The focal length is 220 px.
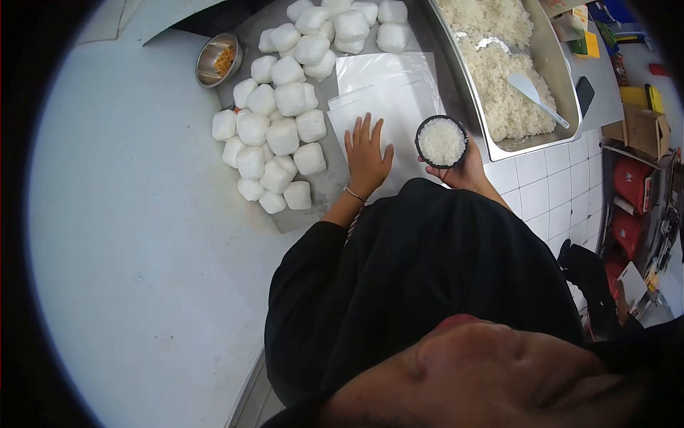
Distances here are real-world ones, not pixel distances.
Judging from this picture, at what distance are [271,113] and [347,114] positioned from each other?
19.3cm

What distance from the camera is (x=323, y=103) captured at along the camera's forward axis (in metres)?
0.502

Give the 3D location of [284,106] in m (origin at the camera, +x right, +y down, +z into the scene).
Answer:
(-0.190, -0.246, 0.441)

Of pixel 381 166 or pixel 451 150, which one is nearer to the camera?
pixel 451 150

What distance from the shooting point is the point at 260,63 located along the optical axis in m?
0.432

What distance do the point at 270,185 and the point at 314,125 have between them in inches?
7.52

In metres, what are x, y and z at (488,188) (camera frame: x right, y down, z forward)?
(0.229, -0.044, 0.365)

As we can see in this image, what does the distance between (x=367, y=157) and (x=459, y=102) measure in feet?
0.929

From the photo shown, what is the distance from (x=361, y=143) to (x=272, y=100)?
0.833ft

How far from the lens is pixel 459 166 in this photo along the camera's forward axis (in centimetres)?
38.1

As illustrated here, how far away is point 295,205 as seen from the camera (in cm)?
58.9

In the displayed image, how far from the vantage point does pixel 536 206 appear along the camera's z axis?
131.9 cm

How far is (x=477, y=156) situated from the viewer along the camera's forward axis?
35.4 centimetres

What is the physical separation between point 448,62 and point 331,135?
36.7cm

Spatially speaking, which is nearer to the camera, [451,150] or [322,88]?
[451,150]

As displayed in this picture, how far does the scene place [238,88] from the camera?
44.6 cm

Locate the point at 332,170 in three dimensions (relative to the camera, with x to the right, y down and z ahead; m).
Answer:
(-0.092, -0.114, 0.578)

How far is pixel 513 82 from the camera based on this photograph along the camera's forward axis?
0.370 m

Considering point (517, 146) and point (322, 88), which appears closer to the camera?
point (517, 146)

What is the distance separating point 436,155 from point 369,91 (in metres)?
0.255

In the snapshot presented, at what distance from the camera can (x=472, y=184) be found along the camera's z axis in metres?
0.366
